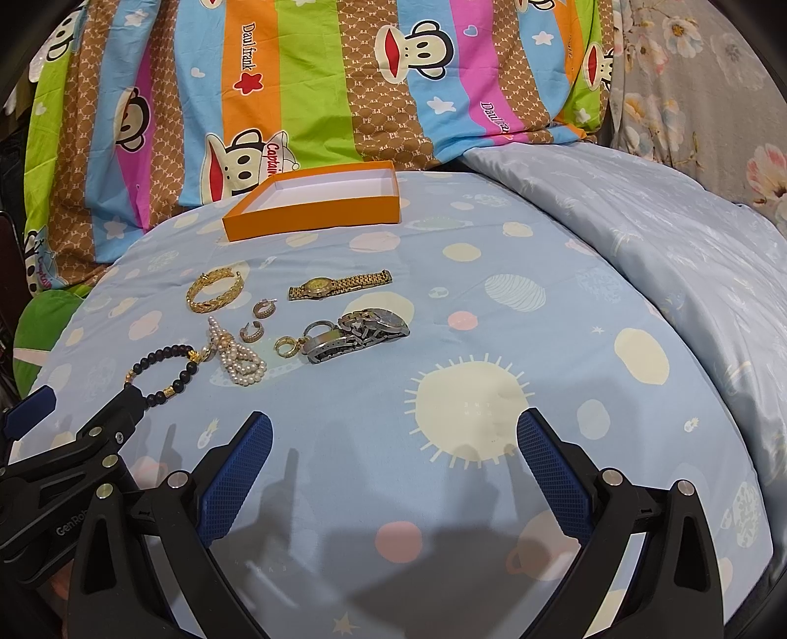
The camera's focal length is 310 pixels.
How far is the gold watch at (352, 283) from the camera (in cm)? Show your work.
Actual size ≈ 8.1 cm
Edges: (288, 291), (392, 279)
Size in pixels = √((392 − 288)² + (291 − 279)²) = 105 px
Depth = focal length × actual size ÷ size in pixels = 310 × 8.1 ÷ 105 = 23.9 cm
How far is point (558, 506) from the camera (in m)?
0.074
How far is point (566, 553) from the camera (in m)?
0.089
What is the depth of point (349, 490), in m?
0.121
